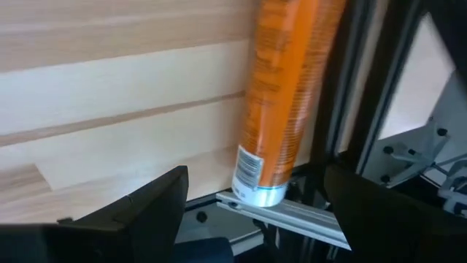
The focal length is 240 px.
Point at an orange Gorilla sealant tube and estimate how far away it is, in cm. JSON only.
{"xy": [297, 22], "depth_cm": 13.4}
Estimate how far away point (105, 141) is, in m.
0.18
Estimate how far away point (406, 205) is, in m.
0.07
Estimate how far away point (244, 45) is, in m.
0.18
